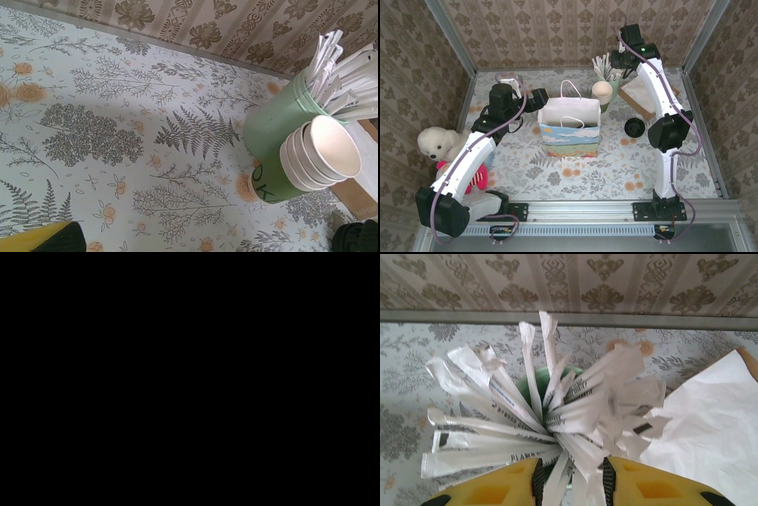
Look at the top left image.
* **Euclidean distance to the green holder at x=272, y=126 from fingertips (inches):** 14.5
